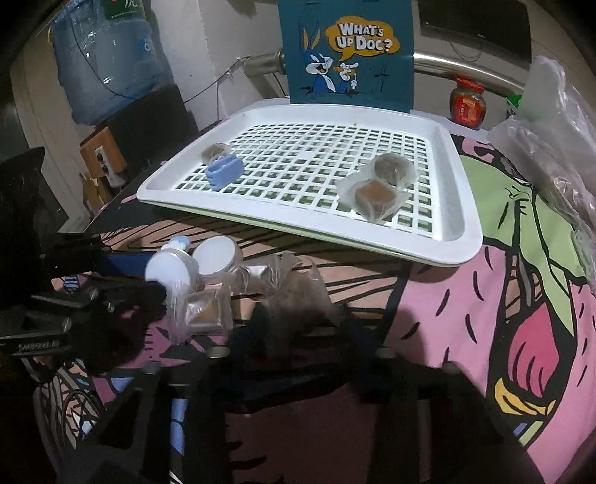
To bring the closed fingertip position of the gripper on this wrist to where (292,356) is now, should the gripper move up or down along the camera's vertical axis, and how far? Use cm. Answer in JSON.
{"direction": "down", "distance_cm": 2.1}

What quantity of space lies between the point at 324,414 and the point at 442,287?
0.105 m

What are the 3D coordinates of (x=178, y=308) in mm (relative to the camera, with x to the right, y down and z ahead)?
(-71, 34, 118)

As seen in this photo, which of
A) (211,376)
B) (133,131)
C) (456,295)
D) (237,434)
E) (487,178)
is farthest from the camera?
(133,131)

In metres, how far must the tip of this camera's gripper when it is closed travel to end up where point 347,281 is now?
0.036

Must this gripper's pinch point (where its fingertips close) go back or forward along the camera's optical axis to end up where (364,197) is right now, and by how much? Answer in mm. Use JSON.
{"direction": "forward", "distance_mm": 21}

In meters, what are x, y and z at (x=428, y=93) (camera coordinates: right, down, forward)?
(0.296, -0.360, 0.371)

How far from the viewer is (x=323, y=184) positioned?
0.191 meters

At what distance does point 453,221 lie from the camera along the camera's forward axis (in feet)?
0.436

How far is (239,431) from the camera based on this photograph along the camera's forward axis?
8.8 centimetres

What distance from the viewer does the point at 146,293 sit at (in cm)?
11.8

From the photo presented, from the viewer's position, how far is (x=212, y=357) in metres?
0.072

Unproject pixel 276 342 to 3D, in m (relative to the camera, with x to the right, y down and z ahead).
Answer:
(-0.013, 0.052, 0.121)

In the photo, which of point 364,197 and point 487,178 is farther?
point 487,178

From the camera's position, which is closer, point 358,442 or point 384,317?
point 358,442

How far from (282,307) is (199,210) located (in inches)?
3.69

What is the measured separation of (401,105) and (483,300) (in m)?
0.384

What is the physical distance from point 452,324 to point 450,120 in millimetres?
462

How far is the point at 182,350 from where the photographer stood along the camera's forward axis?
0.121 m

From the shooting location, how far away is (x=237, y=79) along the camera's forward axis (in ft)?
1.513

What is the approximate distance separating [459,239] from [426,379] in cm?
8.4

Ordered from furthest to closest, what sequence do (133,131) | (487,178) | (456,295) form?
(133,131)
(487,178)
(456,295)

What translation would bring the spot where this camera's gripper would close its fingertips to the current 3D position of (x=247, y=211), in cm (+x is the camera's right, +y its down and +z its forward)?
(-3.4, -6.1, 1.0)

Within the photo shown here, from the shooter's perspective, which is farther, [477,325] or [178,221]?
[178,221]

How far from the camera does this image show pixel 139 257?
0.441 ft

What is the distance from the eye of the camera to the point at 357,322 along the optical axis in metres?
0.101

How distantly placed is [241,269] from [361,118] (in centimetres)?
27.4
